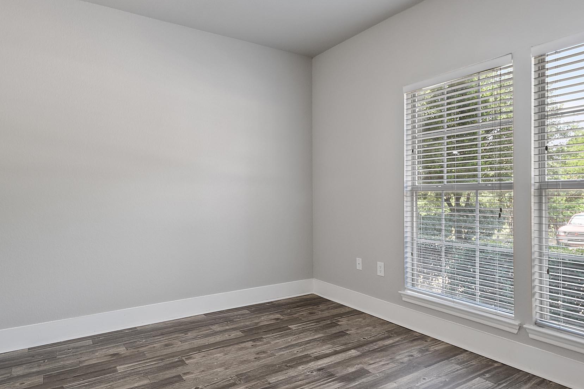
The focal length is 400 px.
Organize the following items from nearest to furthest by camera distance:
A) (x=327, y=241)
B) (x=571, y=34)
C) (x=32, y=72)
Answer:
1. (x=571, y=34)
2. (x=32, y=72)
3. (x=327, y=241)

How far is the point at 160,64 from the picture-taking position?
358cm

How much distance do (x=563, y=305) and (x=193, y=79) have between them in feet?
11.2

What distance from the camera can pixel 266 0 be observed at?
3.15 metres

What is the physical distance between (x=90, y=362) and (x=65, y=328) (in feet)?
1.90

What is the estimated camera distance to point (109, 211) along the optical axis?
11.1ft

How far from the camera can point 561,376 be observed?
234cm

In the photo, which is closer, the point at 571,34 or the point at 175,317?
the point at 571,34

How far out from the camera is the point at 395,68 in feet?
11.3

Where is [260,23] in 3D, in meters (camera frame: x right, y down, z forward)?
(-0.29, -1.58, 3.60)

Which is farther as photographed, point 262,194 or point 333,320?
point 262,194

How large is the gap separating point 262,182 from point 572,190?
2741 millimetres

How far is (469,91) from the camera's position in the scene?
2.86m

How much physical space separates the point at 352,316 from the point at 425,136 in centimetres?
175

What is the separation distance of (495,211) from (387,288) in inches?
48.7

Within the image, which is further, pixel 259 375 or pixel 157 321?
pixel 157 321

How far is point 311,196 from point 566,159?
2662mm

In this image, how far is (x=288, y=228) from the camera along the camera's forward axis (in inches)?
173

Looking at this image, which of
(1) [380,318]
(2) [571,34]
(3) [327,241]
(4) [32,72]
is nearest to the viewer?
(2) [571,34]

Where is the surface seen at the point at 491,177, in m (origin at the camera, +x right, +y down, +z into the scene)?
(1.39, -0.12, 2.74)

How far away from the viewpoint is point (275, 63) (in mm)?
4279

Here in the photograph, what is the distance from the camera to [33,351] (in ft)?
9.73

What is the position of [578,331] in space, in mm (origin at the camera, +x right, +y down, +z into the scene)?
(1635, 779, 2276)
